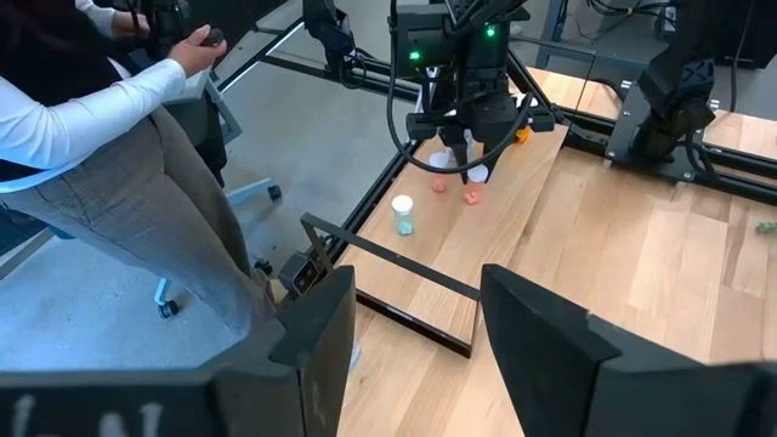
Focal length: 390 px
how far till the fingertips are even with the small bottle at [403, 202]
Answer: 38.2 centimetres or so.
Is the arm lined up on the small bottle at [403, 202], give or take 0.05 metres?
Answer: no
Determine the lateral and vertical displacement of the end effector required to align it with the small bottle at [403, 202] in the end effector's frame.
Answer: Move the gripper 0.7 centimetres to the right and 10.5 centimetres down.
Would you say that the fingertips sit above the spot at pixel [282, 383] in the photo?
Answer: Yes.
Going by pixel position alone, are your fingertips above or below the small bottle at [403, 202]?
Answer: The fingertips appear below the small bottle at [403, 202] in the photo.
